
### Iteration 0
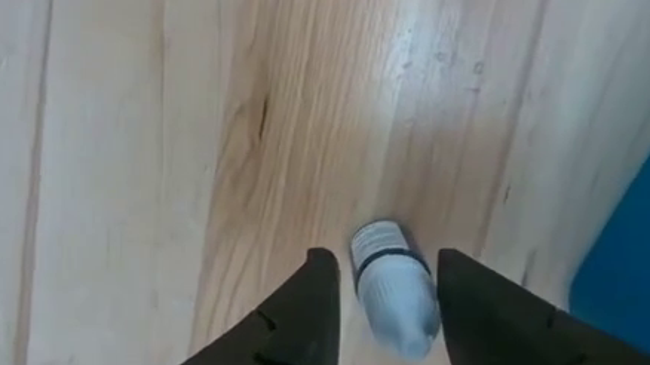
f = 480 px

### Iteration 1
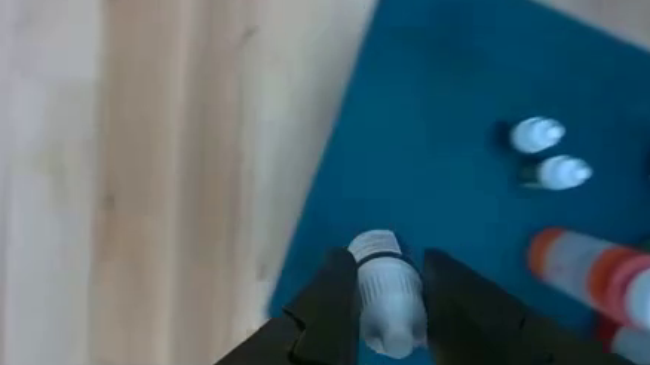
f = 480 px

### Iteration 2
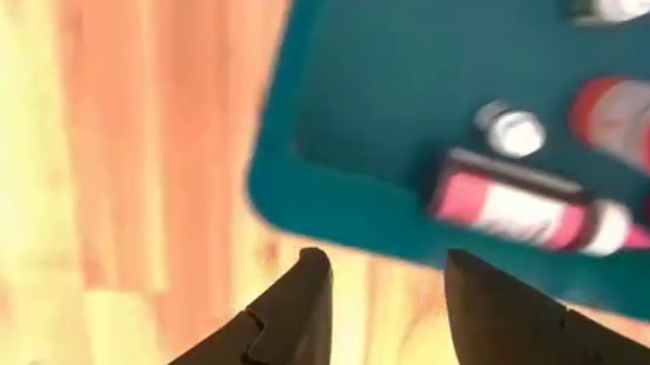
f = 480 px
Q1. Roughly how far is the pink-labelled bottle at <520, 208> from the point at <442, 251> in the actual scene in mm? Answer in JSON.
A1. {"value_mm": 44}

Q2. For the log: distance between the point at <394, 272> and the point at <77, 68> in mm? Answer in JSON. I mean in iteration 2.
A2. {"value_mm": 190}

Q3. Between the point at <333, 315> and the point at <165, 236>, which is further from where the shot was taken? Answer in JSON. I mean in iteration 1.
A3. {"value": "point at <165, 236>"}

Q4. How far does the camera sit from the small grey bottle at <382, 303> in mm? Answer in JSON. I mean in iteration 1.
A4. {"value_mm": 95}

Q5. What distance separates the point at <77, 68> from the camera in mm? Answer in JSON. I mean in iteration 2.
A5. {"value_mm": 232}

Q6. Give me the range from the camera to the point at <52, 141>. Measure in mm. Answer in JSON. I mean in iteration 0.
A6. {"value_mm": 124}

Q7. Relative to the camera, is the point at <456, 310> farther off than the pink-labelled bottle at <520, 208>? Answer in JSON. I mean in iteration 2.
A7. {"value": false}

